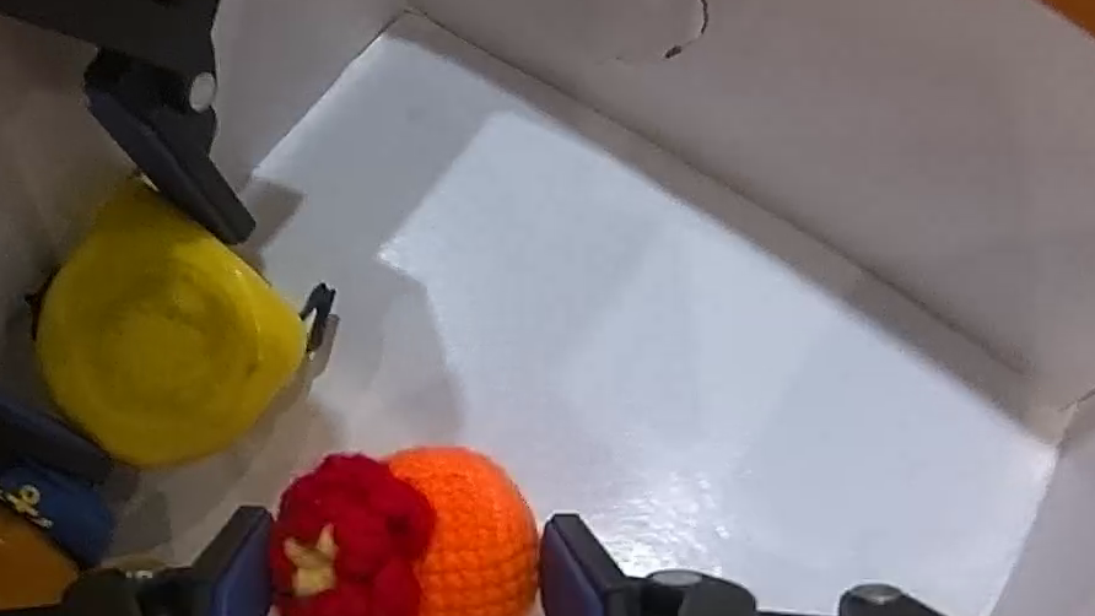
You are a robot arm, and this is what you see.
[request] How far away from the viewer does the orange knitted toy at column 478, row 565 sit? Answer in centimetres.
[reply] The orange knitted toy at column 478, row 565 has a depth from the camera of 13.2cm.
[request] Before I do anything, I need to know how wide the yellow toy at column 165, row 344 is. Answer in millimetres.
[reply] The yellow toy at column 165, row 344 measures 52mm across.
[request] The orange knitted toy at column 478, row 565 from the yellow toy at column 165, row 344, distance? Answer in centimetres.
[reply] Measured in 3D, the distance from the orange knitted toy at column 478, row 565 to the yellow toy at column 165, row 344 is 8.4cm.
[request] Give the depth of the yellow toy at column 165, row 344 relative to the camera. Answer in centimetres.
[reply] The yellow toy at column 165, row 344 has a depth from the camera of 18.2cm.
